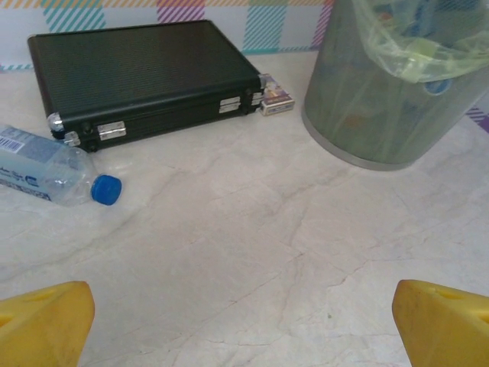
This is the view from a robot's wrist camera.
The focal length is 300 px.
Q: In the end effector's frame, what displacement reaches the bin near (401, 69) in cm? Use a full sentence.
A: Measured from the fingertips in the gripper frame, the bin lies 16.9 centimeters to the right, 4.4 centimeters up and 26.5 centimeters forward.
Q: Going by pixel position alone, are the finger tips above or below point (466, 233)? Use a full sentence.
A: In the picture, the finger tips are below point (466, 233).
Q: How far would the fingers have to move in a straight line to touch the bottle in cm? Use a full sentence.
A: The straight-line distance between the gripper tips and the bottle is 29.0 centimeters.
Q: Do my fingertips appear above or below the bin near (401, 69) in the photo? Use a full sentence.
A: In the photo, the fingertips are below the bin near (401, 69).
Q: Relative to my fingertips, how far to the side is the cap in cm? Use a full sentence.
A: Measured sideways from the fingers, the position of the cap is 14.2 centimeters to the left.
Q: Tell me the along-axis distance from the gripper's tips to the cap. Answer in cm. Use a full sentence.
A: Ignoring sideways offset, the cap is ahead of the fingertips along the gripper's pointing direction by 22.0 centimeters.
